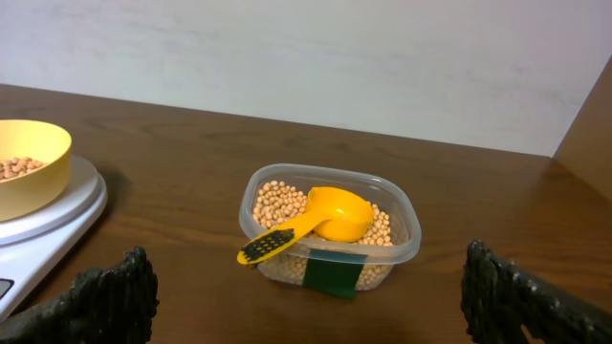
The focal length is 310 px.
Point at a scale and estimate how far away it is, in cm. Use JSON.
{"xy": [39, 235], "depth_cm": 26.9}
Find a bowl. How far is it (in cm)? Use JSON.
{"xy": [32, 139], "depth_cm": 30.9}
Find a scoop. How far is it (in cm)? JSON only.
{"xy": [338, 214], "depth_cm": 28.4}
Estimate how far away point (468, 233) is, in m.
0.383
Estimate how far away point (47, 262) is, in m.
0.254
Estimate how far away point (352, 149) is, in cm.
54.3
